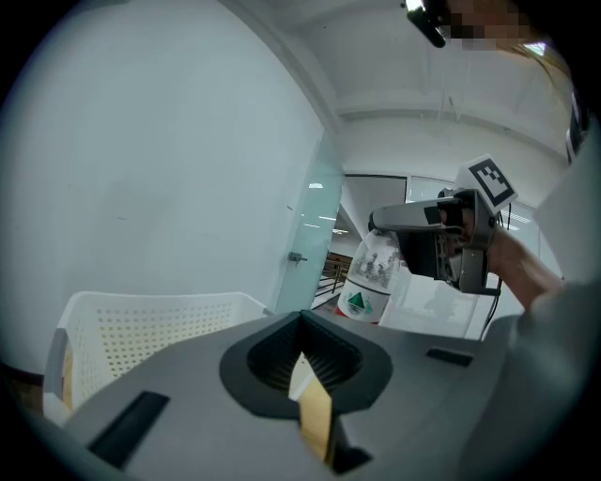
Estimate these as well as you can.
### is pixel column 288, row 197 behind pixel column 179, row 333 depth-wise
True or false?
True

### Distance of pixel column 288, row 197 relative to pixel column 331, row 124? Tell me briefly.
Straight line: 1.75 m.

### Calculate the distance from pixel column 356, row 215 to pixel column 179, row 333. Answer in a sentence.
I'd say 3.67 m.

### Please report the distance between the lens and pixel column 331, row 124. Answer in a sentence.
Its depth is about 1.86 m.

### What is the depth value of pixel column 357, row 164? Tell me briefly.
1.86 m from the camera.

